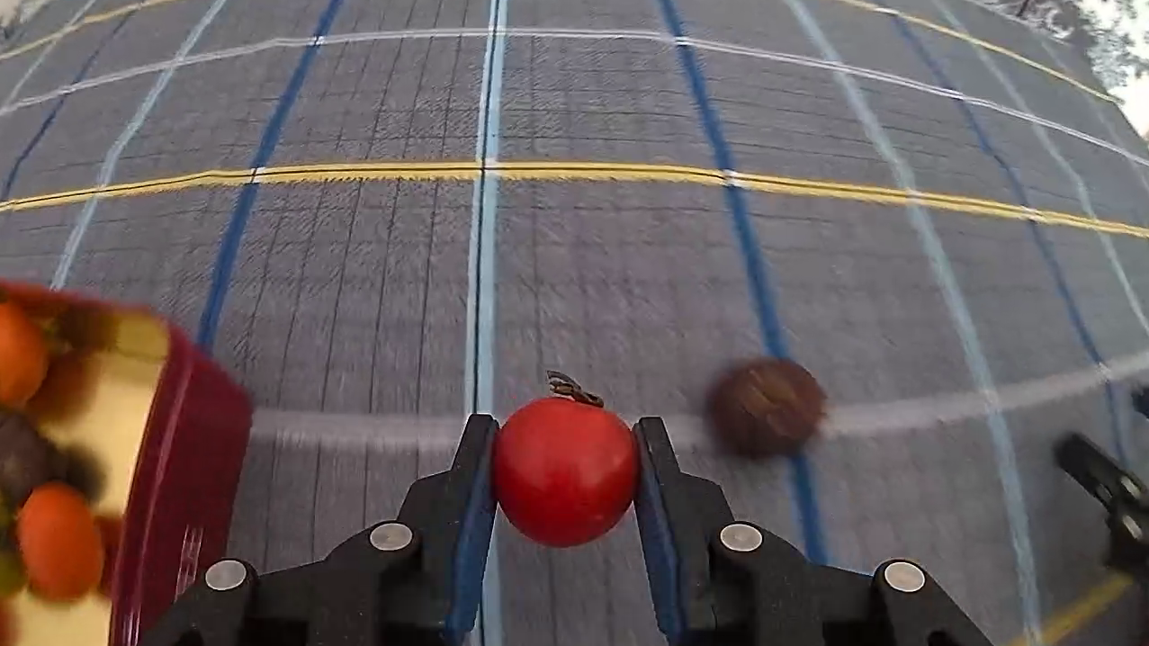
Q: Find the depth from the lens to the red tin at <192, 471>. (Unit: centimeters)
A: Depth: 12.0 centimeters.
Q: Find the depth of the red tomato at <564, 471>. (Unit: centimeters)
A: Depth: 9.4 centimeters.
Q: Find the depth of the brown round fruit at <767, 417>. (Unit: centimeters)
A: Depth: 14.8 centimeters.
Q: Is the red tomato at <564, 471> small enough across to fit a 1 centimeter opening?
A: No.
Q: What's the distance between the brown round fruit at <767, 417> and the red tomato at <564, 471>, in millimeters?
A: About 80 millimeters.
